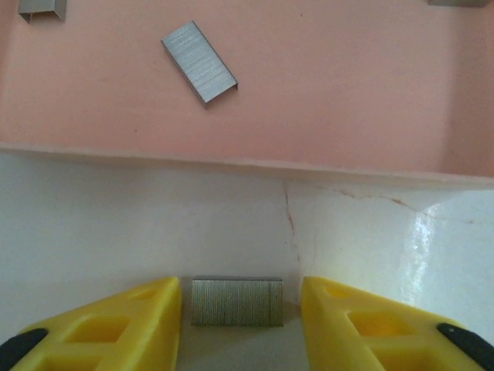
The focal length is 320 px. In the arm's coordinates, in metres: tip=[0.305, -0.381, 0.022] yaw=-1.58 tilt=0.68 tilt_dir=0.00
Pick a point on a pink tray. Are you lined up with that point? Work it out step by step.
Pink tray: at (363, 78)
Going straight down, the gripper lands at: (241, 293)
Gap right in the image ≈ 0.041 m
Gap up in the image ≈ 0.068 m
Image right, in the arm's axes = (cos(yaw), sin(yaw)) = (cos(-1.58), sin(-1.58)) = (-0.009, -1.000)
Image up, in the arm's axes = (-sin(yaw), cos(yaw)) = (1.000, -0.009)
Move = gap right × image right + gap up × image up = 0.041 × (-0.009, -1.000) + 0.068 × (1.000, -0.009) = (0.068, -0.042) m
New position = tip + move = (0.305, -0.381) + (0.068, -0.042) = (0.373, -0.423) m
Distance to move = √(0.068² + (-0.042)²) = 0.080 m
Lined up (within 0.02 m)? 0.080 ≥ 0.02, so no
